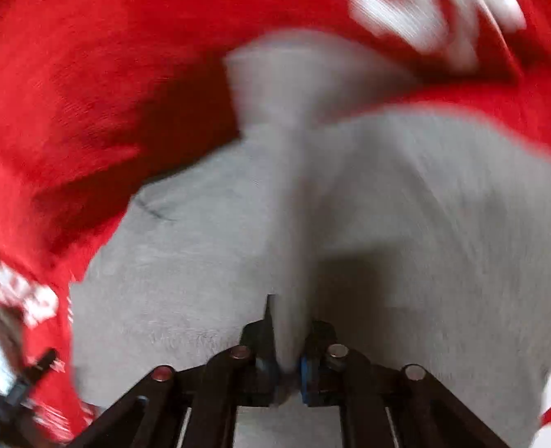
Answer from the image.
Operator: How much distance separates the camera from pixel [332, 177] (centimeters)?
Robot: I'd estimate 17.1 cm.
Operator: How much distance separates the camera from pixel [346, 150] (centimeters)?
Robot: I'd estimate 17.4 cm.
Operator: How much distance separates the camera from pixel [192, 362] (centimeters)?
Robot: I'd estimate 17.8 cm.
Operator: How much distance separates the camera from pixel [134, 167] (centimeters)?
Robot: I'd estimate 23.5 cm.
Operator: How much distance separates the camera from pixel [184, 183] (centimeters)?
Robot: I'd estimate 25.1 cm.
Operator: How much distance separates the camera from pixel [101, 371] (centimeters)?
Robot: I'd estimate 23.2 cm.
